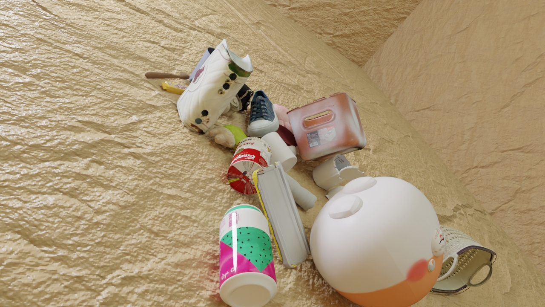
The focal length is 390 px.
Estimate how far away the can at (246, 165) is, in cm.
88.3
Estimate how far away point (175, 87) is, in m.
0.992
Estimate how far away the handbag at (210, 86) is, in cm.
92.4
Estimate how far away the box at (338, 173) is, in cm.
111.2
